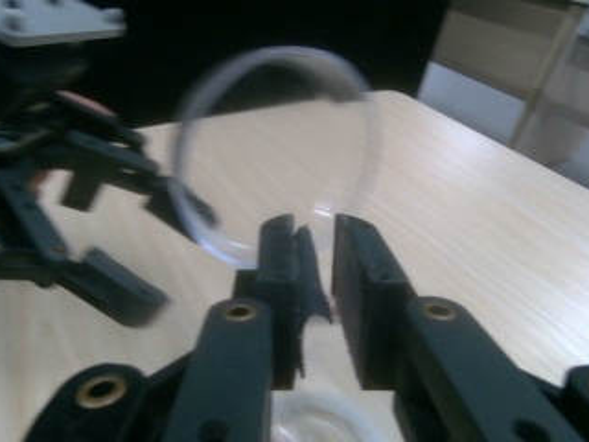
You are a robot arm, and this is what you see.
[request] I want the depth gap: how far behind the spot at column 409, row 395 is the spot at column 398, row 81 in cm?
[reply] 118.3
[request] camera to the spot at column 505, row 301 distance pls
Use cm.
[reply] 30.1
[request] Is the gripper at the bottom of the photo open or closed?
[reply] It is mostly closed, with only a narrow gap between its fingers.
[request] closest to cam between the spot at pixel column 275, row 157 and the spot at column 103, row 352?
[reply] spot at column 103, row 352
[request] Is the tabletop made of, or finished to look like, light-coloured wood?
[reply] Yes, light wood.
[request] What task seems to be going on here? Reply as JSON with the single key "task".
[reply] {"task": "handling a clear ring-shaped object above a table"}
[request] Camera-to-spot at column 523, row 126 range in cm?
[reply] 149.1
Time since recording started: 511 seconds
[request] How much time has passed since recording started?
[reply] 511 seconds have passed since recording started.
